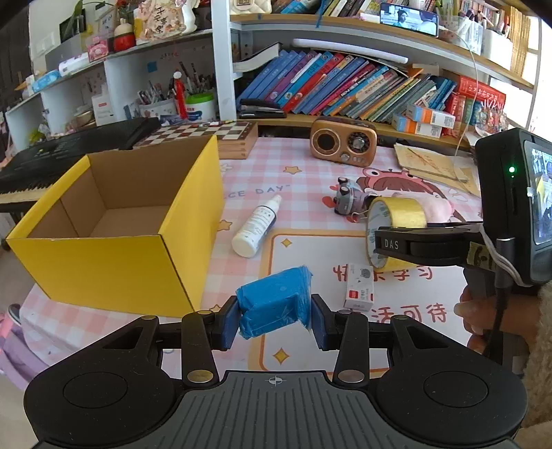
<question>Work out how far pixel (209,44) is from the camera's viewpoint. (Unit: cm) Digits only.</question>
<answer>68.1</answer>
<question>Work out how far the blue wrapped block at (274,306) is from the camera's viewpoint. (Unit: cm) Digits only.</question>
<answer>12.8</answer>
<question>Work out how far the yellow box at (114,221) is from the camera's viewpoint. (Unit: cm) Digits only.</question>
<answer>37.7</answer>
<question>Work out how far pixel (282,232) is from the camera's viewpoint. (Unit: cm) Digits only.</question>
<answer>35.3</answer>
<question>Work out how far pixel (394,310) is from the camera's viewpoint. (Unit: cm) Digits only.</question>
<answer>25.7</answer>
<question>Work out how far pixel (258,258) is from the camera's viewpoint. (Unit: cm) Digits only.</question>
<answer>31.7</answer>
